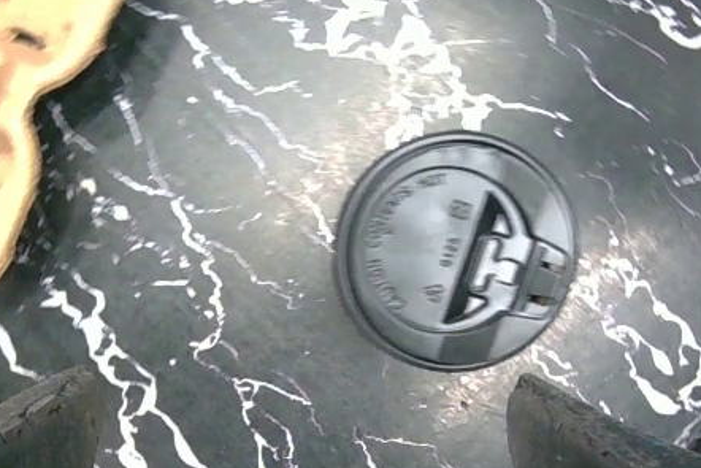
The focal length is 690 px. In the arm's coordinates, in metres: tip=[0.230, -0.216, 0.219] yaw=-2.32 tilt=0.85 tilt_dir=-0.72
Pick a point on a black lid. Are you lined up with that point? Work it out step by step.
Black lid: at (457, 234)
Where the gripper would land if lowered vertically: (321, 326)
Error right in the image ≈ 0.051 m
Error up in the image ≈ 0.039 m
Image right, in the arm's axes = (cos(yaw), sin(yaw)) = (cos(-2.32), sin(-2.32)) = (-0.681, -0.732)
Image up, in the arm's axes = (-sin(yaw), cos(yaw)) = (0.732, -0.681)
Move = error right × image right + error up × image up = 0.051 × (-0.681, -0.732) + 0.039 × (0.732, -0.681) = (-0.006, -0.064) m
Target = tip + move = (0.230, -0.216) + (-0.006, -0.064) = (0.224, -0.280) m
Length of the move = √((-0.006)² + (-0.064)²) = 0.064 m
Lined up (within 0.02 m)? 0.064 ≥ 0.02, so no
